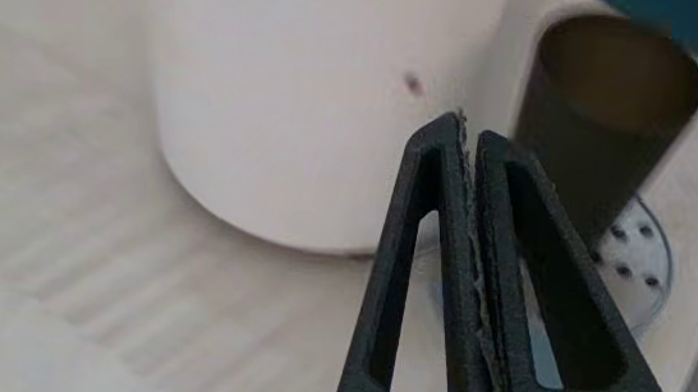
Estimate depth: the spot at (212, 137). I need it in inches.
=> I'd estimate 16 in.
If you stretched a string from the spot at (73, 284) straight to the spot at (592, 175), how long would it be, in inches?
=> ~11 in
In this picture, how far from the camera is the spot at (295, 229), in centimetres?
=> I'd say 43 cm.
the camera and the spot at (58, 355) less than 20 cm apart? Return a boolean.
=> false
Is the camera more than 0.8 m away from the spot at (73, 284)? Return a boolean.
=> false
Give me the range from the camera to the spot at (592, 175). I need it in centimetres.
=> Looks like 35 cm.
